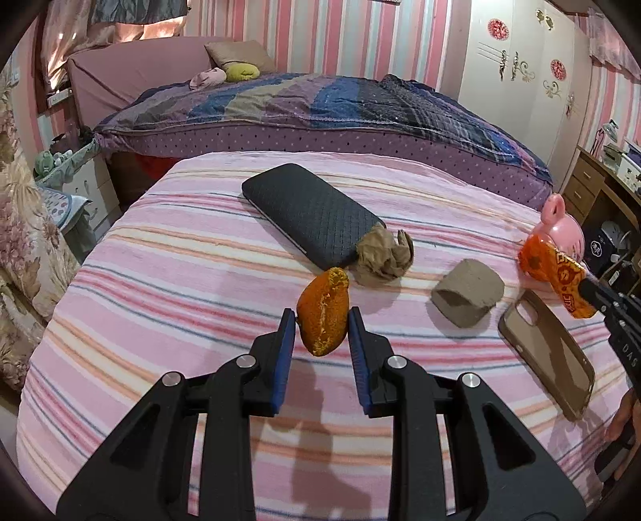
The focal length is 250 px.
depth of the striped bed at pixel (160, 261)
about 194 mm
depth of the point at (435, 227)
about 250 mm
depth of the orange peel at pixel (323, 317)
about 105 mm
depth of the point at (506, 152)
about 629 mm
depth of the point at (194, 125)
about 718 mm
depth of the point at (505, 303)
about 187 mm
